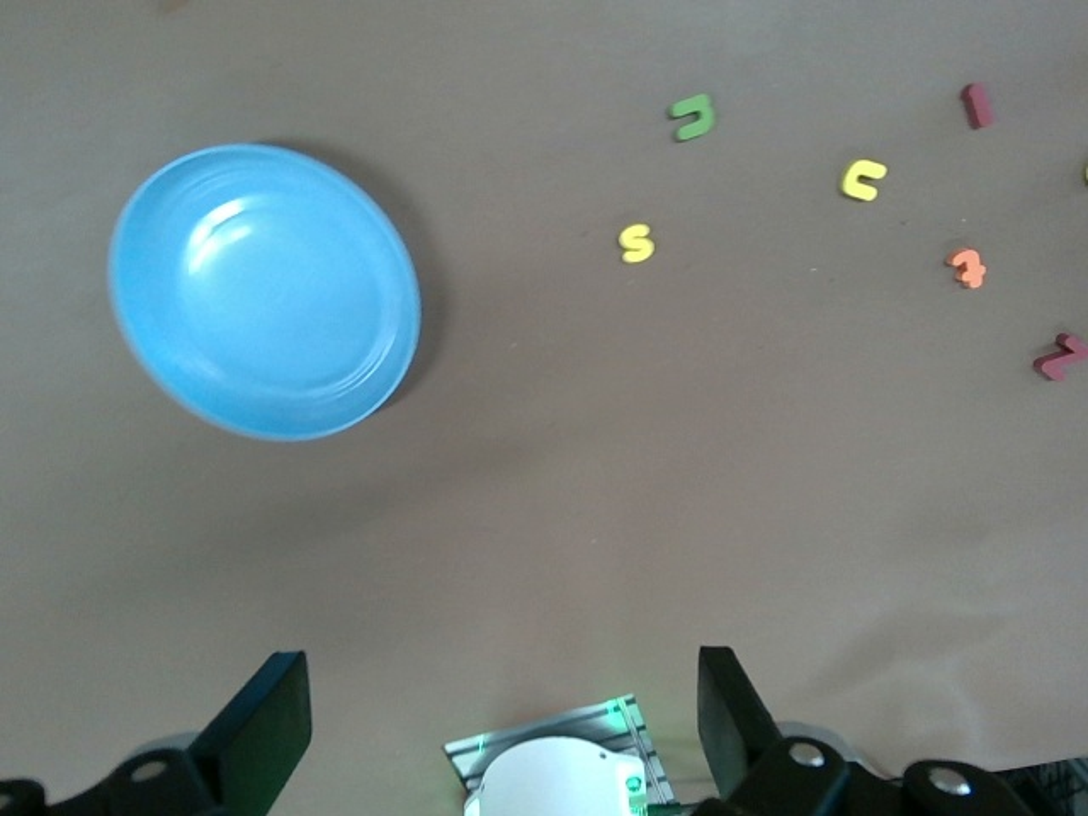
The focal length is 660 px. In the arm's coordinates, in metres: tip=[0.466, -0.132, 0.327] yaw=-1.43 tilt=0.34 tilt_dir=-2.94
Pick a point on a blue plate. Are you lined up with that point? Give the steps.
Blue plate: at (266, 289)
Going straight down, the gripper lands at: (521, 307)
Offset right in the image ≈ -0.175 m
Offset up in the image ≈ 0.021 m
Image right, in the arm's axes = (cos(yaw), sin(yaw)) = (cos(-1.43), sin(-1.43)) = (0.140, -0.990)
Image up, in the arm's axes = (-sin(yaw), cos(yaw)) = (0.990, 0.140)
Move = offset right × image right + offset up × image up = -0.175 × (0.140, -0.990) + 0.021 × (0.990, 0.140) = (-0.004, 0.176) m
Target = tip + move = (0.466, -0.132) + (-0.004, 0.176) = (0.462, 0.044) m
Distance to move = √((-0.004)² + 0.176²) = 0.176 m
Lined up (within 0.02 m)? 0.176 ≥ 0.02, so no
